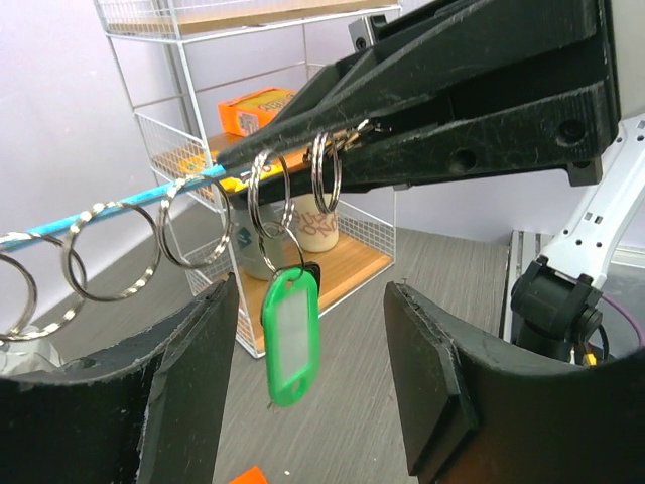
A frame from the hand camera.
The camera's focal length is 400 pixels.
Could you estimate how far the spot at pixel column 291, row 306 is from the camera in cm? roughly 12.1 cm
Point to a green tag, then give the depth in cm. column 290, row 328, 12.3 cm
